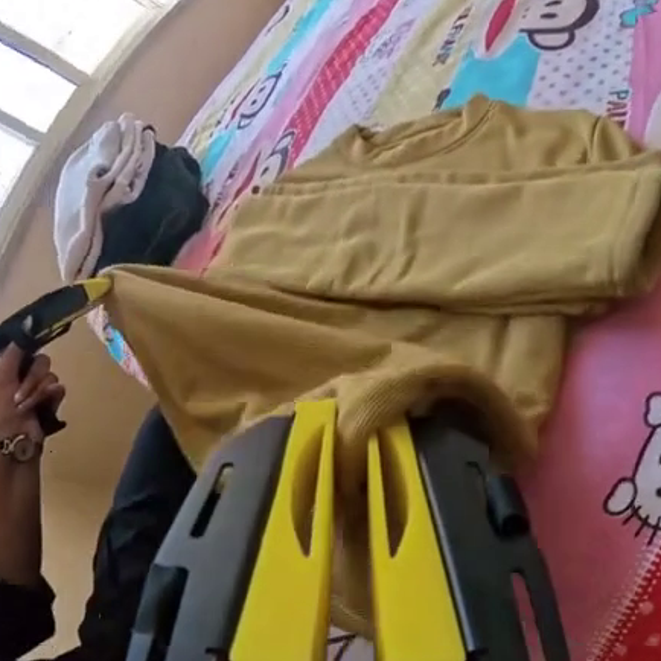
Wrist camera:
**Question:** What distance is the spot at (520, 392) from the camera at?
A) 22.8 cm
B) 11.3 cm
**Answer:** A

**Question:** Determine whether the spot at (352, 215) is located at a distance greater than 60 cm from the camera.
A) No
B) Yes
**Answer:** A

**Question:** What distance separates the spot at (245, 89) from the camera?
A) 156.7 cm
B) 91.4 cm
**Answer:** B

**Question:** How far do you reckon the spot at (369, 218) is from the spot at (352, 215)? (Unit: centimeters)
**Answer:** 2.2 cm.

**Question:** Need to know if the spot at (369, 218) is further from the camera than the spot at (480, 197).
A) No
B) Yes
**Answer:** B

